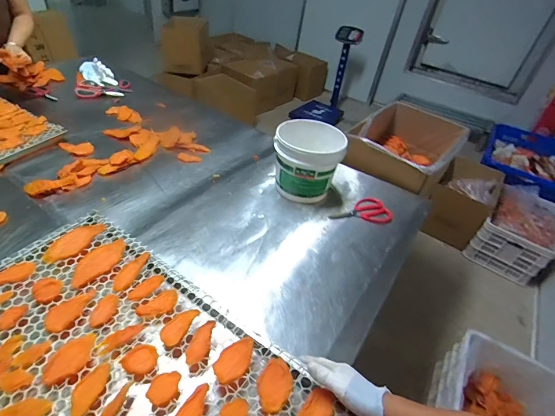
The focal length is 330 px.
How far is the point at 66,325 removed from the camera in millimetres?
584

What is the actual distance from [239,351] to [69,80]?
4.416 feet

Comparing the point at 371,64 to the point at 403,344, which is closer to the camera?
the point at 403,344

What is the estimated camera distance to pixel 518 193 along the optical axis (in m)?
1.71

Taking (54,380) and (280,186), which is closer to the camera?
(54,380)

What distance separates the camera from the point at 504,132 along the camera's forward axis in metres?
2.02

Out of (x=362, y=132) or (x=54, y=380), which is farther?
(x=362, y=132)

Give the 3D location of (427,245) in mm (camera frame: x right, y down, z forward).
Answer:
(791, 203, 1782)

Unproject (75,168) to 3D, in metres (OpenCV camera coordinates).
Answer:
(-0.586, -0.114, 0.908)

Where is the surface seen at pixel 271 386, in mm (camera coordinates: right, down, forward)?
(-12, 294, 534)

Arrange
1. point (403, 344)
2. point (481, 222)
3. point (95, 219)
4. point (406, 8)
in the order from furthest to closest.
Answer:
point (406, 8)
point (481, 222)
point (403, 344)
point (95, 219)

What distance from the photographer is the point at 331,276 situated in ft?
2.47

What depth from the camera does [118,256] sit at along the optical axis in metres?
0.70

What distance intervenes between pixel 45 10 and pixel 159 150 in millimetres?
1857

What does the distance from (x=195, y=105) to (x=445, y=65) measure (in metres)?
2.01

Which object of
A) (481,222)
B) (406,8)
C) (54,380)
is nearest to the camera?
(54,380)

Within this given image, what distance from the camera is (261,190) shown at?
0.97 meters

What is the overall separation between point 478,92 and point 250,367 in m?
2.37

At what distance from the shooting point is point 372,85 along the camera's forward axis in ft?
8.87

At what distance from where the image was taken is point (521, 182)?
172.6 cm

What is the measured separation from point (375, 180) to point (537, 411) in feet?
3.16

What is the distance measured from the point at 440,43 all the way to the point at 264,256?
2.33 m

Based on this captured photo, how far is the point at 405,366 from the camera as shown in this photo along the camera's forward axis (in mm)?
1380
